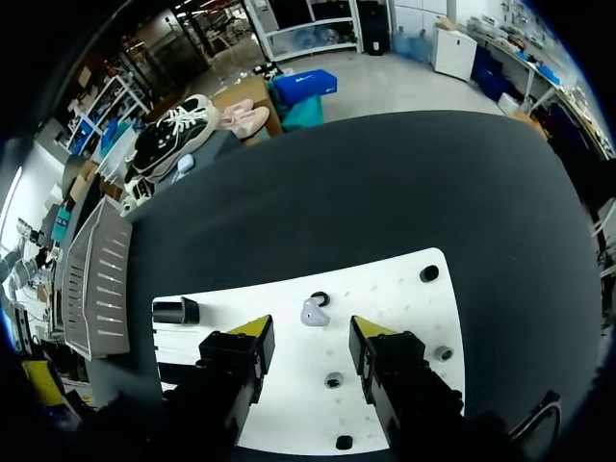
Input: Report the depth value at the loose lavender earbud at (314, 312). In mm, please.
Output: 110 millimetres
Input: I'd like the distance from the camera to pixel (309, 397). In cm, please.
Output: 11.9 centimetres
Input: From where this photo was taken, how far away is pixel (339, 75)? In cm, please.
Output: 157.1 centimetres
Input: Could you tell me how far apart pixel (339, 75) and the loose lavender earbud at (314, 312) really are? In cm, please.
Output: 230.6 centimetres
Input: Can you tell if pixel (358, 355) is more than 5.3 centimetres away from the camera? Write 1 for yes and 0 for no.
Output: 1
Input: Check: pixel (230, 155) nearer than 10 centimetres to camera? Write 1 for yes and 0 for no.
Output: 0
